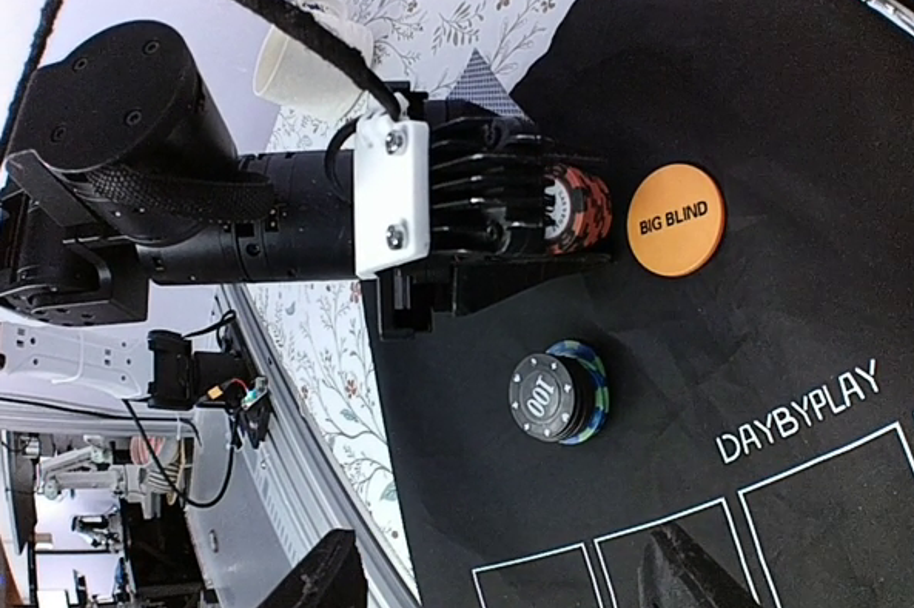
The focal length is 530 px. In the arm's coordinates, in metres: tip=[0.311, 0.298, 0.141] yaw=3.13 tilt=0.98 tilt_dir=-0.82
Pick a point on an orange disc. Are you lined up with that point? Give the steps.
Orange disc: pixel (675, 222)
Going straight down, the gripper lands at: (741, 461)
Error right in the picture ≈ -0.019 m
Error up in the picture ≈ 0.099 m
Picture right, in the arm's axes = (cos(yaw), sin(yaw)) = (cos(3.13), sin(3.13)) = (-1.000, 0.012)
Picture up, in the arm's axes = (-sin(yaw), cos(yaw)) = (-0.012, -1.000)
Move = error right × picture right + error up × picture up = -0.019 × (-1.000, 0.012) + 0.099 × (-0.012, -1.000) = (0.018, -0.099) m
Goal = tip + move = (0.311, 0.298) + (0.018, -0.099) = (0.329, 0.199) m
Distance to move = √(0.018² + (-0.099)²) = 0.101 m
Lined up (within 0.02 m)? 0.101 ≥ 0.02, so no
